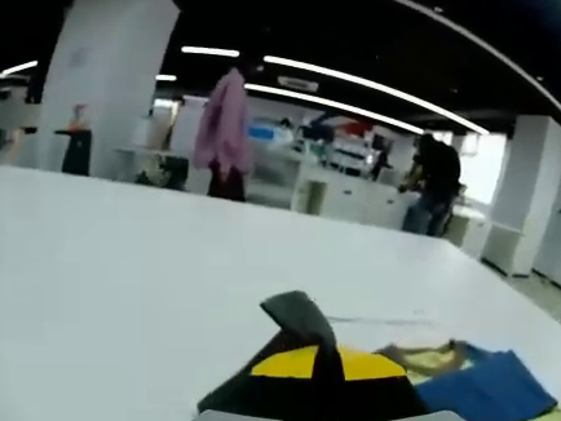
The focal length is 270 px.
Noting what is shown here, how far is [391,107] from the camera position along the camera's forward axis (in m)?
5.60

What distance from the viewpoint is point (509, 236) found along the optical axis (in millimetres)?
2848

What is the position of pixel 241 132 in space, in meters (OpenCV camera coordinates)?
(-0.253, -0.482, 1.642)

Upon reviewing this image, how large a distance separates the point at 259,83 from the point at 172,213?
18.685 feet

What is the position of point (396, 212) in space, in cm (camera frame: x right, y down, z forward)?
(106.1, 0.7, 236.8)

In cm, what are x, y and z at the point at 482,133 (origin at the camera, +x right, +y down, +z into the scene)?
(403.2, -170.3, 432.9)

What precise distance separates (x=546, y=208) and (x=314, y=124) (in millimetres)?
4837

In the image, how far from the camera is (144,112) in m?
2.83

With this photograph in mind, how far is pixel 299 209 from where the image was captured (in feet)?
7.75

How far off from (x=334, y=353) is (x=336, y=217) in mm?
2286

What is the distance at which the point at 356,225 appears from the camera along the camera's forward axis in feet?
3.15

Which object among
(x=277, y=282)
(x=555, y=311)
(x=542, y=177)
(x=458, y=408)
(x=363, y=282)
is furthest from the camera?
(x=542, y=177)

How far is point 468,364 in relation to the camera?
276mm

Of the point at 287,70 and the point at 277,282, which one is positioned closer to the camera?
the point at 277,282

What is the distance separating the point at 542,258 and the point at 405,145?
3612 mm

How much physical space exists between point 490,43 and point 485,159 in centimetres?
298.3

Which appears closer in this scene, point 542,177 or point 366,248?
point 366,248

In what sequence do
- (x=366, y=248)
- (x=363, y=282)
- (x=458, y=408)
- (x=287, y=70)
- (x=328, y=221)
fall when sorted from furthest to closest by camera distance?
(x=287, y=70)
(x=328, y=221)
(x=366, y=248)
(x=363, y=282)
(x=458, y=408)

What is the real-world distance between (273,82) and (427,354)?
6.14 m

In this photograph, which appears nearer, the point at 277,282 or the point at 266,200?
the point at 277,282

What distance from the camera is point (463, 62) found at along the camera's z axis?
283.1 centimetres

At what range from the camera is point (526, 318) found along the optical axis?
0.41 m

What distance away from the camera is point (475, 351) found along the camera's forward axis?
304mm
